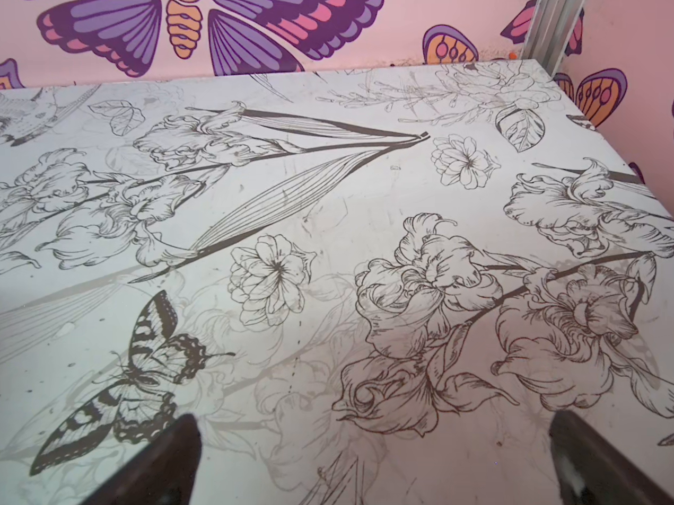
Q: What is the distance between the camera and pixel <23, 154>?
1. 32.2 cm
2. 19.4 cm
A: 1
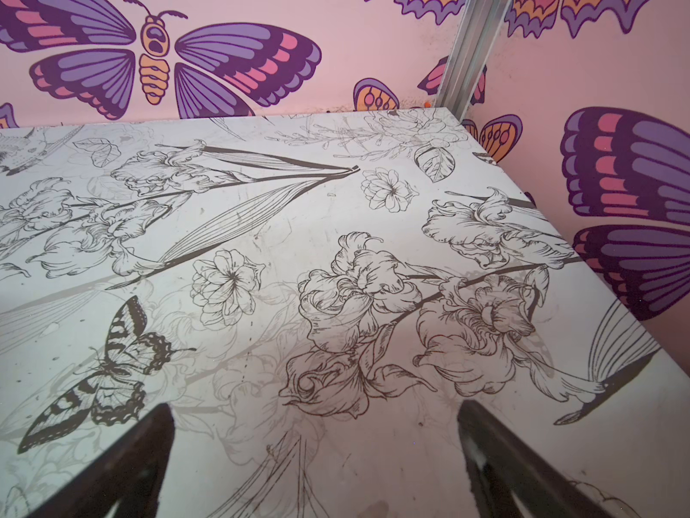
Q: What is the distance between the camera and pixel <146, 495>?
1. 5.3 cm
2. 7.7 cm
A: 2
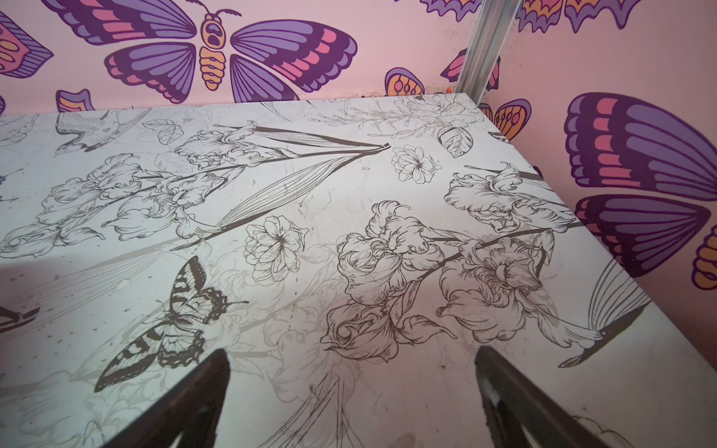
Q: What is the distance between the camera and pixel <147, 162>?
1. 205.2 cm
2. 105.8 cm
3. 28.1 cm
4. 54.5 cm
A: 3
